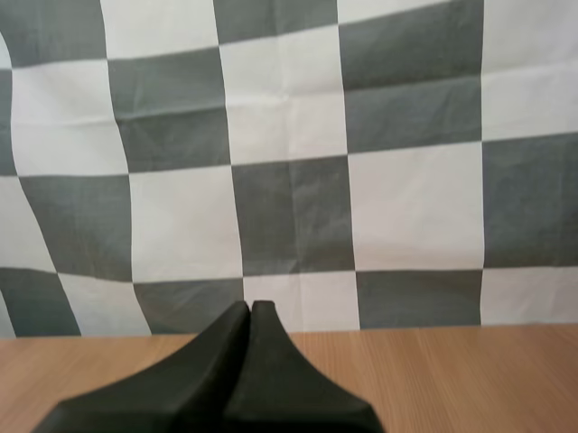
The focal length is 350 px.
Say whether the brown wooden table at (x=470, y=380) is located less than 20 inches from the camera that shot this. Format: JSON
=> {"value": true}
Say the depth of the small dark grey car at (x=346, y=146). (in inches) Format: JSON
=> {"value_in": null}
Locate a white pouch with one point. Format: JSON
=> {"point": null}
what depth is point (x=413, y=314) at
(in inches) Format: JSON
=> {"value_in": 18.2}
